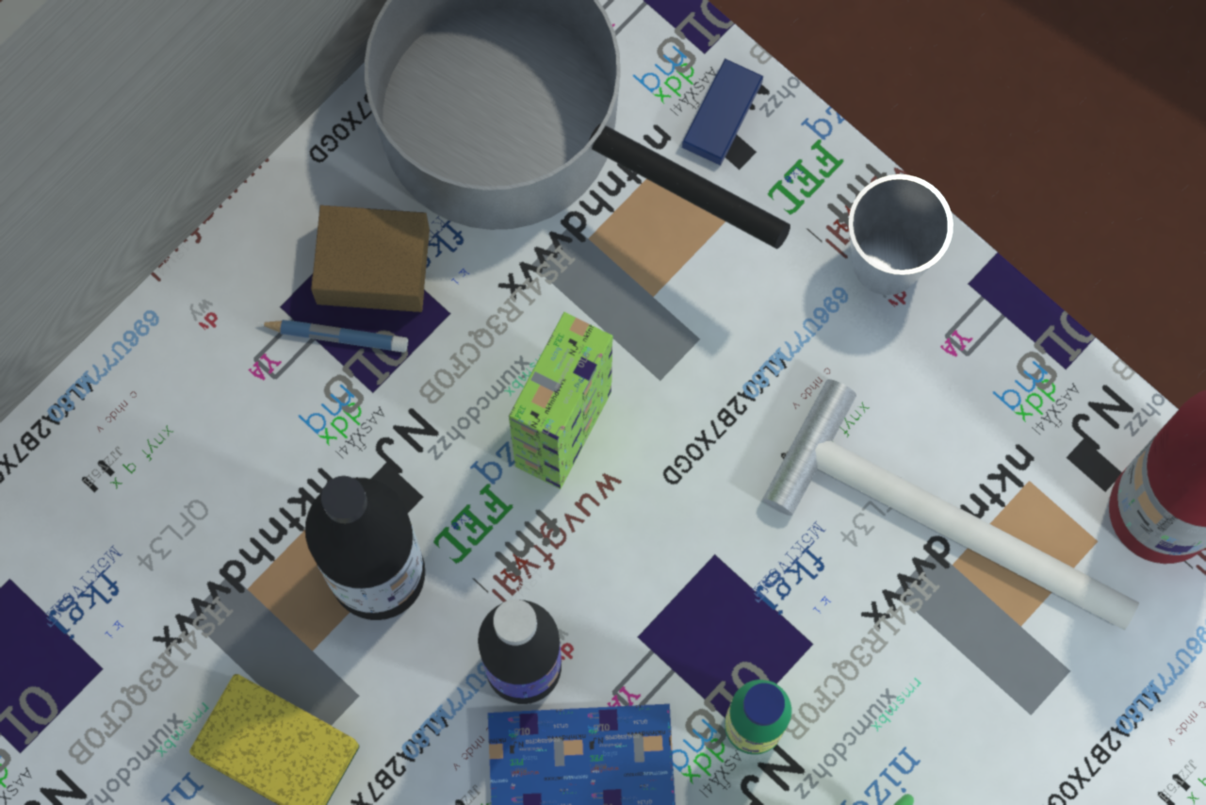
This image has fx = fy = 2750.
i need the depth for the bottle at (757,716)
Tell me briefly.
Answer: Looks like 201 centimetres.
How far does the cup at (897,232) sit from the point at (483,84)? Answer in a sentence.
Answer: The distance is about 36 centimetres.
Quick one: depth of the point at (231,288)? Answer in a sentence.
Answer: Its depth is about 222 centimetres.
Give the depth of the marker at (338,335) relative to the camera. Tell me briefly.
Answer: Roughly 220 centimetres.
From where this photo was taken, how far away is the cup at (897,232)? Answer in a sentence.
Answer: Its depth is about 223 centimetres.
